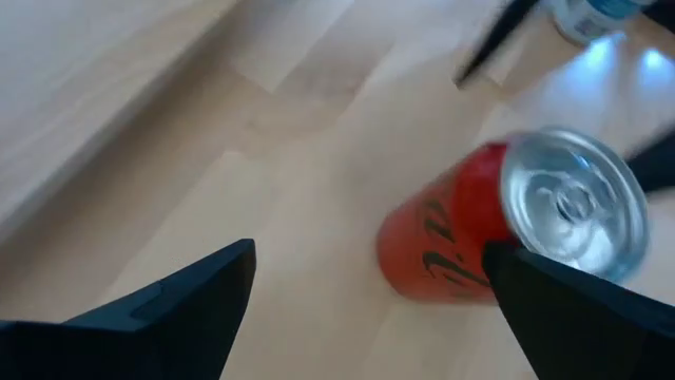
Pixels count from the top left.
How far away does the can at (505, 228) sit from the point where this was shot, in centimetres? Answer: 10.6
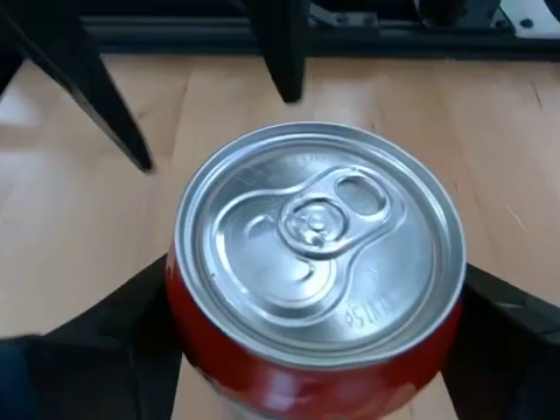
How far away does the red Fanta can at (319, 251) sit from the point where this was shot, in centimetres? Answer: 7.3
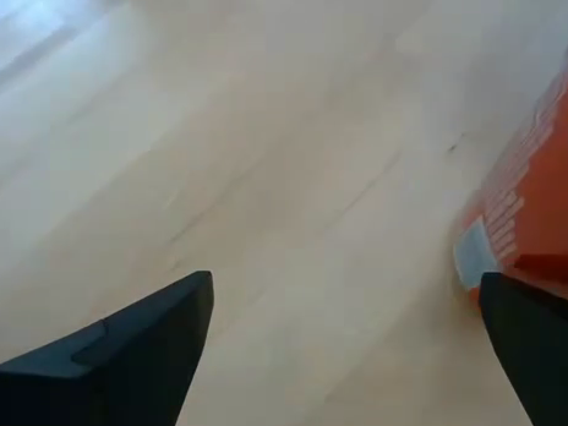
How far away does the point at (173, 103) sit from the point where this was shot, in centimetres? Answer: 21.1
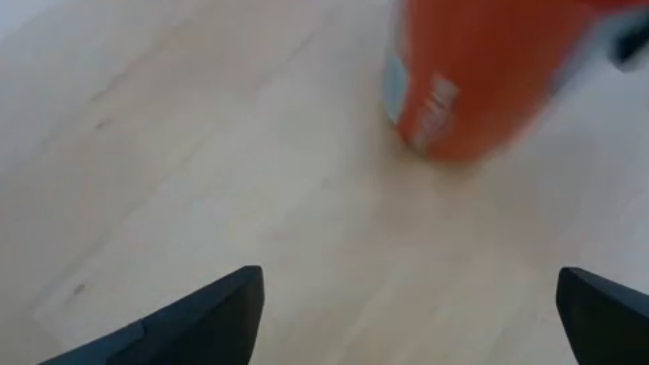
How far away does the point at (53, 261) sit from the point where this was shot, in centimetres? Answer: 17.5
